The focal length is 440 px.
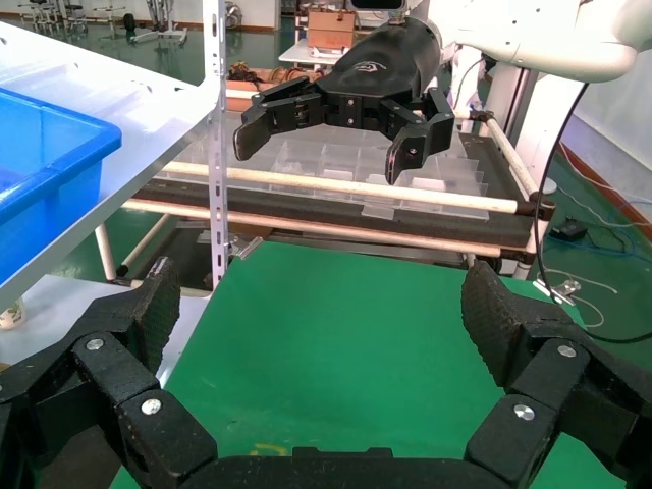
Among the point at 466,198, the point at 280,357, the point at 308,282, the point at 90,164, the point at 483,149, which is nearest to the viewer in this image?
the point at 90,164

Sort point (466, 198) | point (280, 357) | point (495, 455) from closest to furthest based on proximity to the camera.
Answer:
point (495, 455), point (280, 357), point (466, 198)

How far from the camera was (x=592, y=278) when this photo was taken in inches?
87.08

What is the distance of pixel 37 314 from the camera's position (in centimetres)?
78.6

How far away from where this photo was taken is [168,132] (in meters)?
0.518

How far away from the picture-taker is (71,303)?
2.692 ft

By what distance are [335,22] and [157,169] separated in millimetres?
2915

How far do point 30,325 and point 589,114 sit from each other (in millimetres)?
3584

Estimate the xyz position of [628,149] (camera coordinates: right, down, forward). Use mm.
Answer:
(1835, -581, 2804)

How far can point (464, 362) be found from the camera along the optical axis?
2.070 feet

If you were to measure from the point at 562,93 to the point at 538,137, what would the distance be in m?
0.156

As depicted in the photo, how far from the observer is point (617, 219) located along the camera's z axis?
2.705 metres

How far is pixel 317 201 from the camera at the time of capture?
1.066m

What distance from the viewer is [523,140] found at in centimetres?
168.1

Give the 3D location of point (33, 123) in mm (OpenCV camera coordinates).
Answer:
(-233, -96, 338)

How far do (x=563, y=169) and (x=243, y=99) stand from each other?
2.661m

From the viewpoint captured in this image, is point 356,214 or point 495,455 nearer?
point 495,455

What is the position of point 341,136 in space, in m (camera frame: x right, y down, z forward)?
(0.045, -0.326, 1.343)

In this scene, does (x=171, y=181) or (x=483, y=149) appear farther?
(x=483, y=149)

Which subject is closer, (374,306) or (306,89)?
(306,89)

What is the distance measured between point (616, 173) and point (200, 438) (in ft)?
11.076

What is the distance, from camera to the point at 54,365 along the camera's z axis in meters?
0.099

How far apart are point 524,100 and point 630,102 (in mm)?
1497
